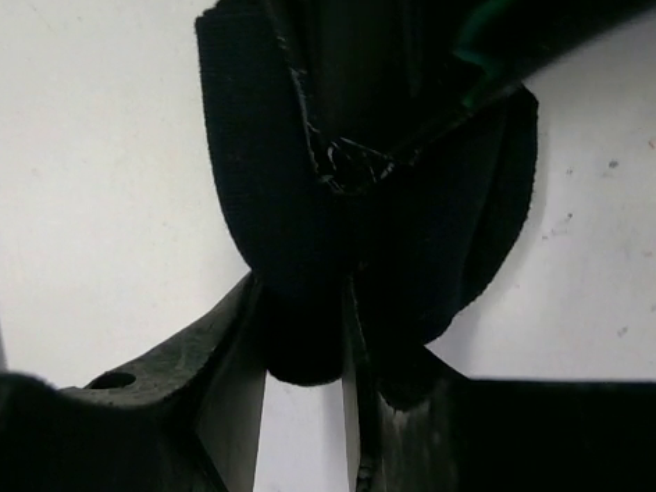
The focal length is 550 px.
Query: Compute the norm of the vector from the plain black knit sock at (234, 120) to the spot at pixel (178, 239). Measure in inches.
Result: 2.7 inches.
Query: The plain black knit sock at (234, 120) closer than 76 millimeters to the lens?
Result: No.
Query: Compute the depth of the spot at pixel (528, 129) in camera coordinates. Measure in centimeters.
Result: 12.8 centimeters.
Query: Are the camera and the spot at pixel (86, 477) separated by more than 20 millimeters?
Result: Yes.
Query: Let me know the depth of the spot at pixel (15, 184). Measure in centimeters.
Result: 18.4 centimeters.
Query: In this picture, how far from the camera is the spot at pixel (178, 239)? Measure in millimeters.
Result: 175 millimeters.
